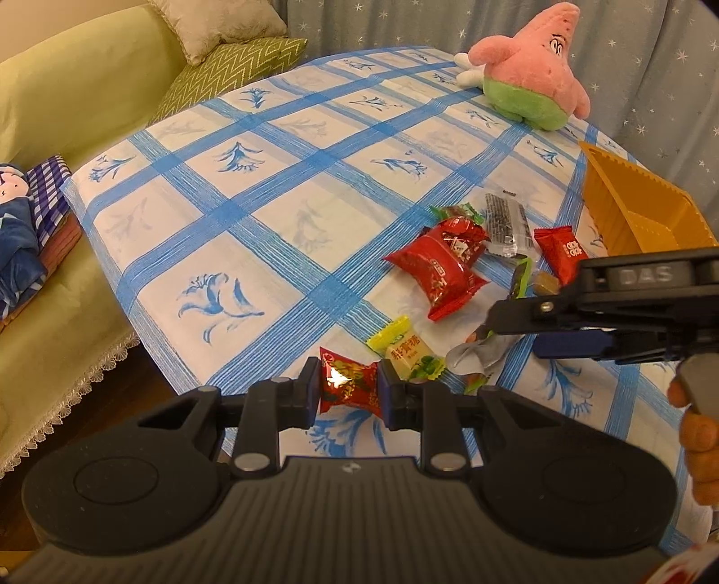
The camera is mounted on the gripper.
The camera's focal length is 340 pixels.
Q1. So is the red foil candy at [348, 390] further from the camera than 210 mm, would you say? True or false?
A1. False

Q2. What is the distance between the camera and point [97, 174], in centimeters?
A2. 27.9 cm from the camera.

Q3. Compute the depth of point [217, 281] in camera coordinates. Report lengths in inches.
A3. Depth: 8.7 in.

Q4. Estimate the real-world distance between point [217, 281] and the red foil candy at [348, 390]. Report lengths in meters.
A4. Best guess: 0.130 m.

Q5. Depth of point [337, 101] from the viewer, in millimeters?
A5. Its depth is about 407 mm.

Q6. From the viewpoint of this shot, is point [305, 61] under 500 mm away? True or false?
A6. False

